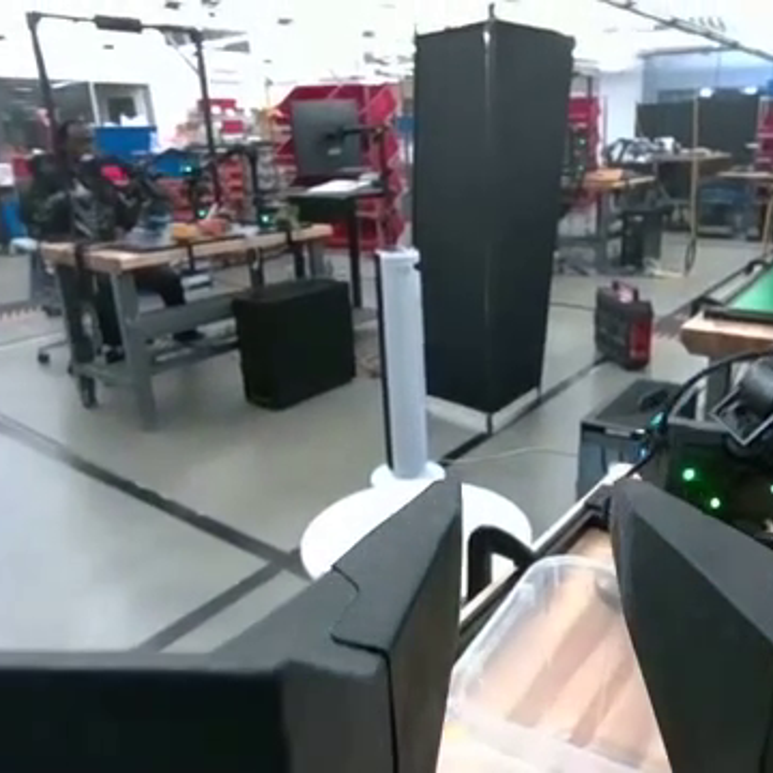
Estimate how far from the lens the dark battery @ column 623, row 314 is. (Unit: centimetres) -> approximately 424.5 centimetres
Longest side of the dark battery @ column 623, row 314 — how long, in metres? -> approximately 0.527 metres
